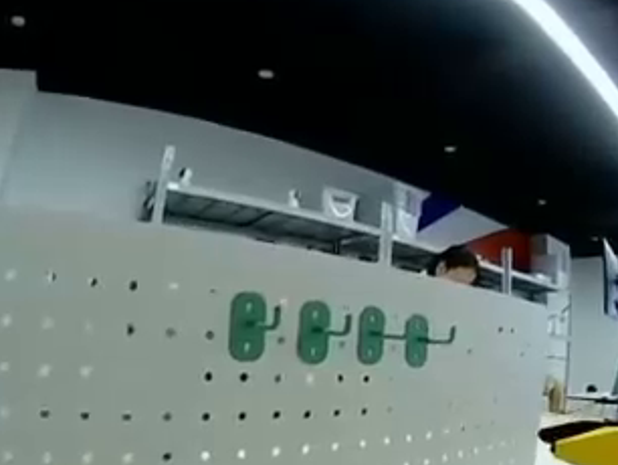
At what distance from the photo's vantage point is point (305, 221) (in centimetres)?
277.0

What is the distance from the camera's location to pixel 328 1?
2.10m

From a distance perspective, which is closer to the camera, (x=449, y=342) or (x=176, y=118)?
(x=449, y=342)

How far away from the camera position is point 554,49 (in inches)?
85.23

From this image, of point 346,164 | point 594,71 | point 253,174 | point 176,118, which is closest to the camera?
point 594,71

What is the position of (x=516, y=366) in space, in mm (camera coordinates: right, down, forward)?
(234, 144, 424)

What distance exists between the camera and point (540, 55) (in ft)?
7.36

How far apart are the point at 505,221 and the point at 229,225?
319.0 centimetres

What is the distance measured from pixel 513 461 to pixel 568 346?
189.40 inches

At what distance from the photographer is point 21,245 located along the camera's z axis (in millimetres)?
209

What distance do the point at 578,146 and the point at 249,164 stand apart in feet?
8.71

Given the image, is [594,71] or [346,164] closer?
[594,71]

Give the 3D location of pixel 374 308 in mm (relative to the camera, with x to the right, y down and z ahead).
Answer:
(51, 59, 328)

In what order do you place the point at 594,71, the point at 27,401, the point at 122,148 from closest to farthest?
the point at 27,401 → the point at 594,71 → the point at 122,148

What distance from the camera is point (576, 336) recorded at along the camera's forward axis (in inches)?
178.02

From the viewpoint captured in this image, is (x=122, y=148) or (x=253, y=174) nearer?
(x=122, y=148)

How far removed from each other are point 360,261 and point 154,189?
2.59 metres

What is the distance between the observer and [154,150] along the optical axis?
2800 millimetres

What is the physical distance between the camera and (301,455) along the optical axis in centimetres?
27.3

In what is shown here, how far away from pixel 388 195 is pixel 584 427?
142.93 inches

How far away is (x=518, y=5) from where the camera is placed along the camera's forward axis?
1634 mm

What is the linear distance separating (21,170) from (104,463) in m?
2.78

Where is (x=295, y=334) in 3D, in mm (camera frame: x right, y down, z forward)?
(-9, 70, 289)
